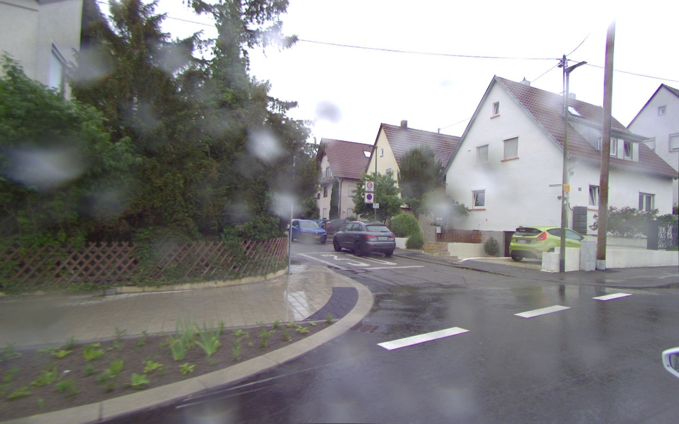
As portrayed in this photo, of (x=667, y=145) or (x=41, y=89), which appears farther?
(x=667, y=145)

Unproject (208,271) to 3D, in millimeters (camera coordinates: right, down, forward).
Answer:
(-2727, 1118, 7090)

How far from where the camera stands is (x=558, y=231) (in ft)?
35.9

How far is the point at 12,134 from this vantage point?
4.99m

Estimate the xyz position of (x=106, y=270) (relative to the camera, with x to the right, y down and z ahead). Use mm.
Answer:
(-4331, 989, 6402)

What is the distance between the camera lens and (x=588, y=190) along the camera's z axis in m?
18.6

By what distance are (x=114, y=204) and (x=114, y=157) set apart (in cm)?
83

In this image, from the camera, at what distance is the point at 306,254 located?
1504 centimetres

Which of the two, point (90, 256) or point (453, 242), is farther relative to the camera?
point (453, 242)

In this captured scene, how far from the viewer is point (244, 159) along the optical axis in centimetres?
787

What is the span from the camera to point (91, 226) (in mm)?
6456

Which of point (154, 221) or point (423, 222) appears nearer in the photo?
point (154, 221)

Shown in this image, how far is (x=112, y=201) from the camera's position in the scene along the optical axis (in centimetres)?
717

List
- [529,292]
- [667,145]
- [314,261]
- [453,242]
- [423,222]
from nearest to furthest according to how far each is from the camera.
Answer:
[314,261] < [529,292] < [453,242] < [423,222] < [667,145]

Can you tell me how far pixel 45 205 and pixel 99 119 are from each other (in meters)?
1.69

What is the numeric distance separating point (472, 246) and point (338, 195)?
24.0m

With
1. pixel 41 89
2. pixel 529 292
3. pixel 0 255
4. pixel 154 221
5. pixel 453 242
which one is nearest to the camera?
pixel 41 89

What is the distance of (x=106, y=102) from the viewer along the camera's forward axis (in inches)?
238

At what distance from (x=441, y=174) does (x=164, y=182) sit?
70.5 feet

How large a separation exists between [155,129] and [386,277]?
11494mm

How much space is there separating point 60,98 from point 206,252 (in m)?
3.41

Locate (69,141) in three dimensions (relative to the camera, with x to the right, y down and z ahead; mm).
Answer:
(-4029, -1039, 5156)

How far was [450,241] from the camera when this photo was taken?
2013 centimetres
